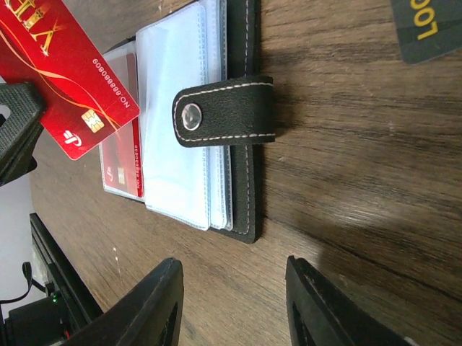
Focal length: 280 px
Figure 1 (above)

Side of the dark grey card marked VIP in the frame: right.
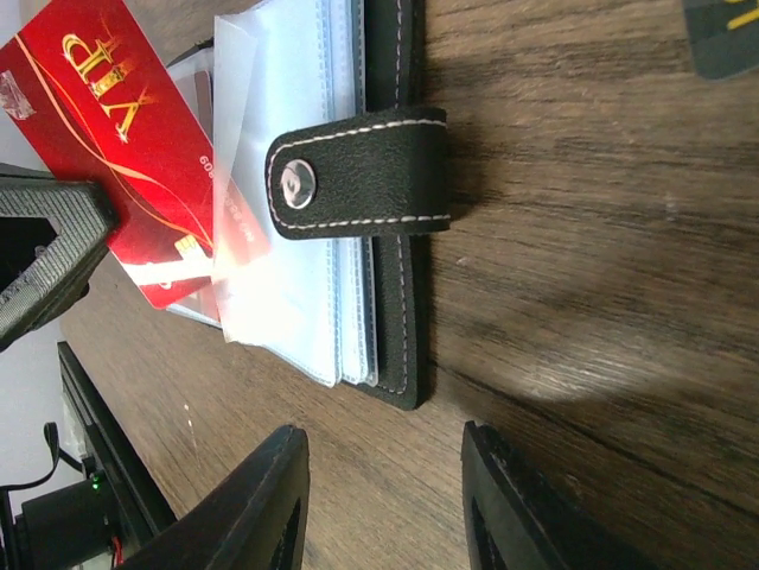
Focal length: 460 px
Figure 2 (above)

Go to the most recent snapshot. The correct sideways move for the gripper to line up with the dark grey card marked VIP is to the right.
